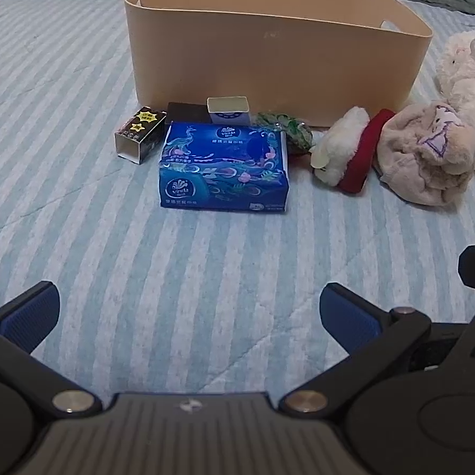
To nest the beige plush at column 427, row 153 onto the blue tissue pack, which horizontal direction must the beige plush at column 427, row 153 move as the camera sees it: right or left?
left
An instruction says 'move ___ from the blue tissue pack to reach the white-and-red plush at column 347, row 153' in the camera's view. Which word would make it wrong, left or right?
left
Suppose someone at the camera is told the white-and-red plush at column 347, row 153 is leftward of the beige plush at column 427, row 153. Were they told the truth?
yes
